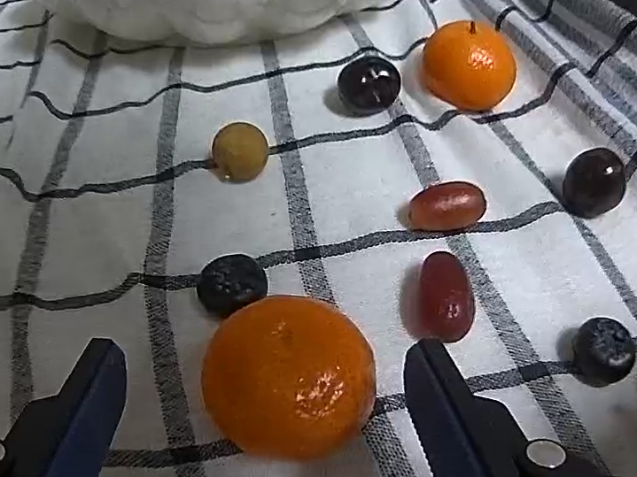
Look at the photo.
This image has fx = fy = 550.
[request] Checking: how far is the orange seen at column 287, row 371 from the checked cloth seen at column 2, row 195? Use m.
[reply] Approximately 0.145 m.
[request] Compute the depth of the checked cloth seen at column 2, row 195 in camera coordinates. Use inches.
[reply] About 8.1 in.
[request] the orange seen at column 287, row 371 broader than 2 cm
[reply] Yes
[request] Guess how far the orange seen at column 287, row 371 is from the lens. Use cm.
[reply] The depth is 12.3 cm.
